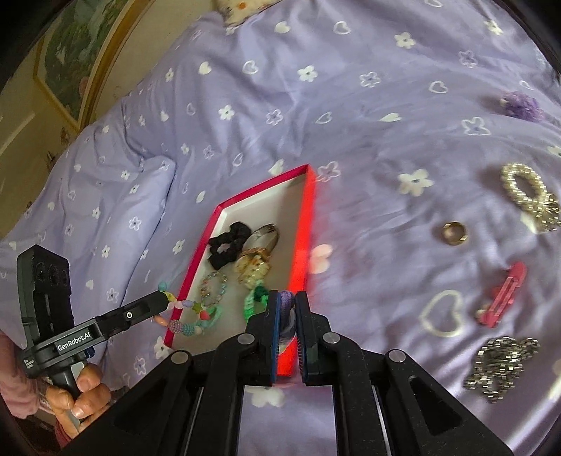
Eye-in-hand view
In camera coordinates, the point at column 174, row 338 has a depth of 0.275 m.
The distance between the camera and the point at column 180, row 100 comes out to 0.494 m.
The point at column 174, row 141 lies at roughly 0.629 m from the camera.
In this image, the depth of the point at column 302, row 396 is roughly 0.128 m.
